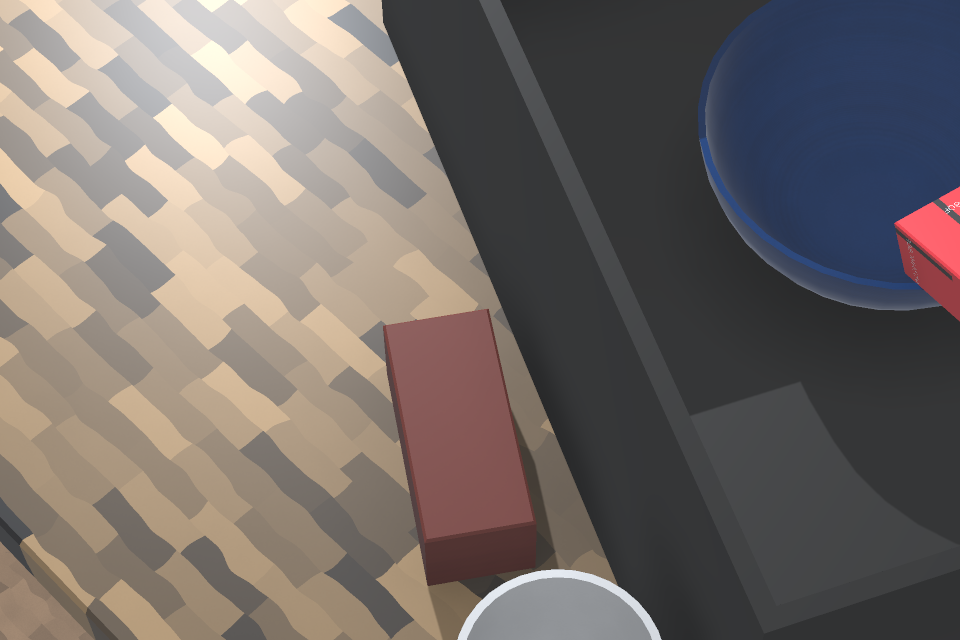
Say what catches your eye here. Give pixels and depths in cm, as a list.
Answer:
- block (459, 447): 86.1 cm

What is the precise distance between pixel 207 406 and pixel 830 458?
0.829 feet

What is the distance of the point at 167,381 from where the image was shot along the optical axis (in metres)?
0.923

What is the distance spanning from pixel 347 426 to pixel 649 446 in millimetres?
194

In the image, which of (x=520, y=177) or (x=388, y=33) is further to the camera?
(x=388, y=33)

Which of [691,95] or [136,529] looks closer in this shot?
[136,529]

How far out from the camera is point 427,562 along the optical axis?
0.854 meters

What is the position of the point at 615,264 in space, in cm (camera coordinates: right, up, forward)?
(4.5, 1.8, 74.8)

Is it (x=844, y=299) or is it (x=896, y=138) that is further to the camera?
(x=896, y=138)

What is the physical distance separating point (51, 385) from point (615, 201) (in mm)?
250

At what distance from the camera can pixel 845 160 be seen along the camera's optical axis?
0.970 m

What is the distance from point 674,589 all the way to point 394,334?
17.3 cm

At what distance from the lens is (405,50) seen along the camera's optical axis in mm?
986

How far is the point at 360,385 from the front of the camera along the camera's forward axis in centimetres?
92.1

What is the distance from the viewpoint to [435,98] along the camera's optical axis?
950mm

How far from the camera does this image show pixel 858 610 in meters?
0.687

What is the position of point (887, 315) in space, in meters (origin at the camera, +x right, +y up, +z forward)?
(0.169, 0.002, 0.933)

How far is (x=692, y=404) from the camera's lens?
91.1cm
